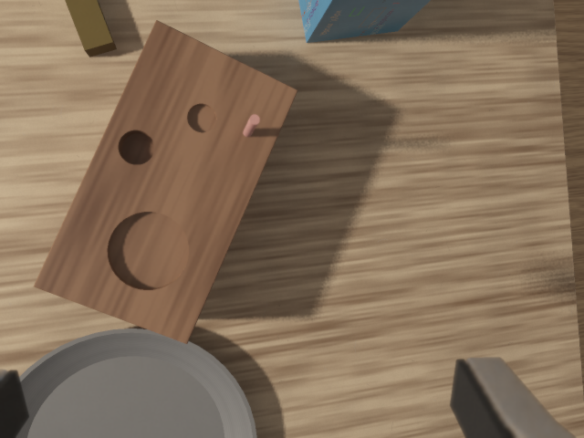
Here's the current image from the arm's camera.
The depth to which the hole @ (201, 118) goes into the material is 0.4 centimetres.
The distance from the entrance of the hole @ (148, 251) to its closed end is 0.5 centimetres.
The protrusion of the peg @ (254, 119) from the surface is 3.6 centimetres.
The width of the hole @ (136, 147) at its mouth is 1.8 centimetres.
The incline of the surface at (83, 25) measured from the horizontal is 0°.
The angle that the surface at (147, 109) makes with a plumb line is 90°.
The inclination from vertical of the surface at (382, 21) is 0°.
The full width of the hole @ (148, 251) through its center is 4.0 centimetres.
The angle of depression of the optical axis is 79°.
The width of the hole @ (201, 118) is 1.5 centimetres.
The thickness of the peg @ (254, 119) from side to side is 0.5 centimetres.
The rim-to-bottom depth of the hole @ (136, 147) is 1.0 centimetres.
